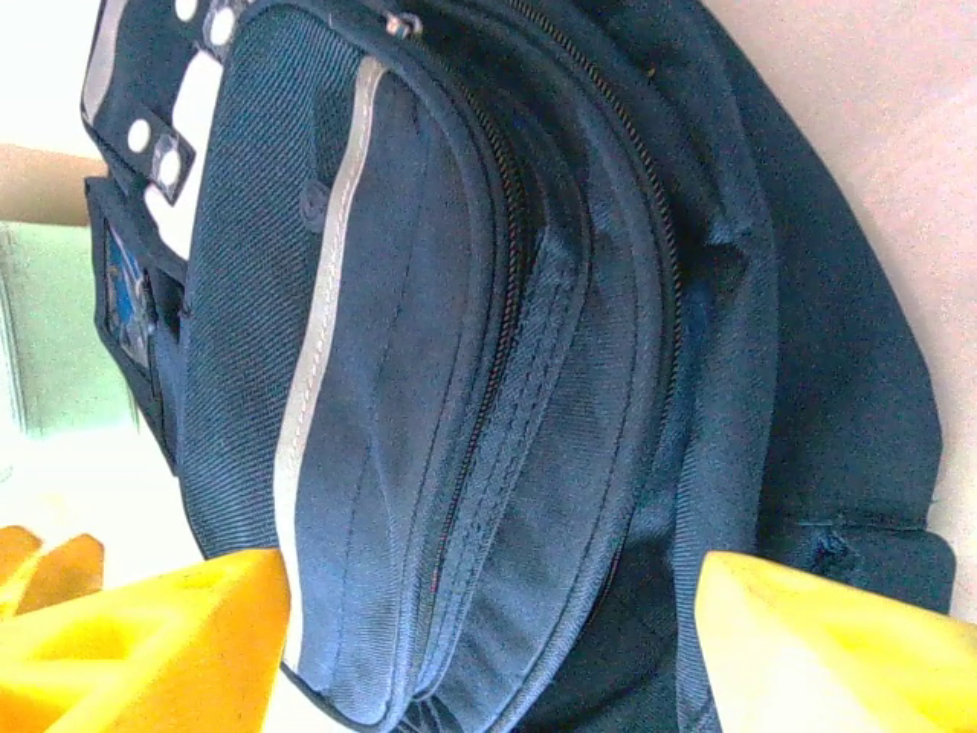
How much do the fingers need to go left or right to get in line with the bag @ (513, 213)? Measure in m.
0.004 m to the right
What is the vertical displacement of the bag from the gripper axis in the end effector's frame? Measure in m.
0.042 m up
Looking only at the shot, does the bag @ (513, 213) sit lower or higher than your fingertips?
higher
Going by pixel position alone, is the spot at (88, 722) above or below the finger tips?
below
